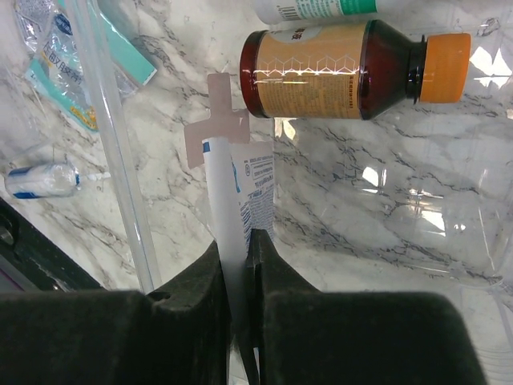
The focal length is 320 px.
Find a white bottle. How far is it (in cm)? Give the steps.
Position in the image: (54, 180)
Endpoints: (41, 165), (43, 196)
Span in pixels = √((43 − 41)² + (196 − 165)²) = 31 px
Physical span ≈ 3.1 cm
Distance from the camera = focal length × physical span ÷ span in pixels = 320 × 3.1 ÷ 31 = 32.0 cm
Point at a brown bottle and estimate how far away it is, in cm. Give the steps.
Position in the image: (349, 71)
Endpoints: (240, 69), (466, 69)
Span in pixels = 466 − 240 = 226 px
Physical span ≈ 9.8 cm
Distance from the camera = focal length × physical span ÷ span in pixels = 320 × 9.8 ÷ 226 = 13.9 cm
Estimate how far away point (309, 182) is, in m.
0.21
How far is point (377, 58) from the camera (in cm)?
13.3
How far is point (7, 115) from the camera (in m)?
0.33
